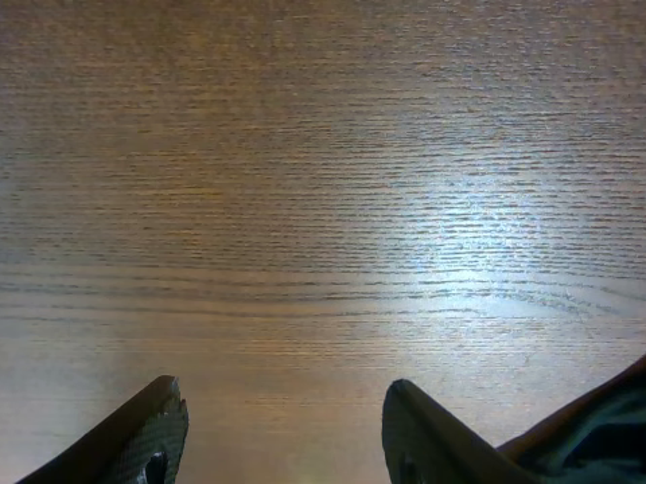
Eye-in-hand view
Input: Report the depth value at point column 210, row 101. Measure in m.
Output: 0.143 meters.
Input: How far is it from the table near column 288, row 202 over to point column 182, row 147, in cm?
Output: 4.4 centimeters.
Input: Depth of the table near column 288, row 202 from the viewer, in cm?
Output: 16.8 centimeters.
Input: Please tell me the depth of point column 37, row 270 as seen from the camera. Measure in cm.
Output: 18.2 centimeters.
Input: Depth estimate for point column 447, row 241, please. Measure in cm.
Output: 18.3 centimeters.
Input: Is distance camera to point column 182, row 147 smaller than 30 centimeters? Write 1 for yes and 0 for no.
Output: 1
